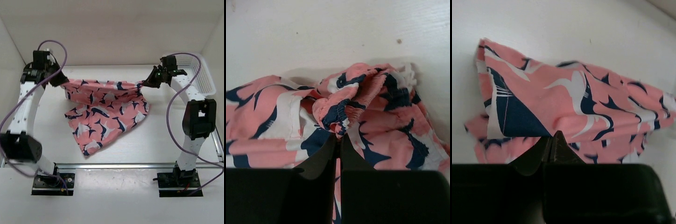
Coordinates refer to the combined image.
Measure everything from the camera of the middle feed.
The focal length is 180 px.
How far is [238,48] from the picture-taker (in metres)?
0.52

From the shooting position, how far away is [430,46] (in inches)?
8.14

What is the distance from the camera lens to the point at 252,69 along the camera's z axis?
50.5cm

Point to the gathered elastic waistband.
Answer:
(347, 109)

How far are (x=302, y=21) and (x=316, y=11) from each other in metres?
0.04

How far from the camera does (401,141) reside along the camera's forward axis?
218 mm

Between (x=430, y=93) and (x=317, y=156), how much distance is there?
186 mm

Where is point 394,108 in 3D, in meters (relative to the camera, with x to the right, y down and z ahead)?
(0.069, -0.004, 0.221)

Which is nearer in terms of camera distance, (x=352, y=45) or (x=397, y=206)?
(x=397, y=206)

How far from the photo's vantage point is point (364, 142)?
218 mm

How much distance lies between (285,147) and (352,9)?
0.21 meters

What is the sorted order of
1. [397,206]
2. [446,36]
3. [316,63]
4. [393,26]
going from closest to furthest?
[397,206] → [446,36] → [393,26] → [316,63]

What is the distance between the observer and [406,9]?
8.38 inches

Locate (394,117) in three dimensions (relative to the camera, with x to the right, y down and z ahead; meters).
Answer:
(0.070, 0.006, 0.224)

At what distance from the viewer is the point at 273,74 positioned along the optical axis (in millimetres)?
444

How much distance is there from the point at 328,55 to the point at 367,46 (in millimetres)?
77

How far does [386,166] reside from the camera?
0.695ft

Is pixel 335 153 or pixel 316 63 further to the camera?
pixel 316 63
